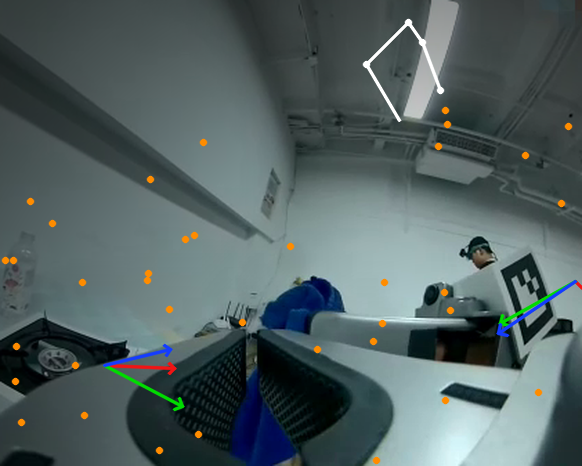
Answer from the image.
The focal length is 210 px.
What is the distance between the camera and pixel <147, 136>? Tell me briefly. 0.76 metres or so.
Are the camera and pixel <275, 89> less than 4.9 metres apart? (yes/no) yes
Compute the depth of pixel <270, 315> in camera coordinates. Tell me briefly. Maybe 0.14 metres.
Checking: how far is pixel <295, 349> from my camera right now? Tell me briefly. Maybe 0.09 metres.
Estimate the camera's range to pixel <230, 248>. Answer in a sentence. The depth is 2.09 metres.
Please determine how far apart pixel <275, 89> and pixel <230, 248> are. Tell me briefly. roughly 1.85 metres
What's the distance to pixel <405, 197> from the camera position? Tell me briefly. About 2.96 metres.
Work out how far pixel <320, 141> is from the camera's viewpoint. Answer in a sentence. The camera is 3.05 metres from pixel <320, 141>.
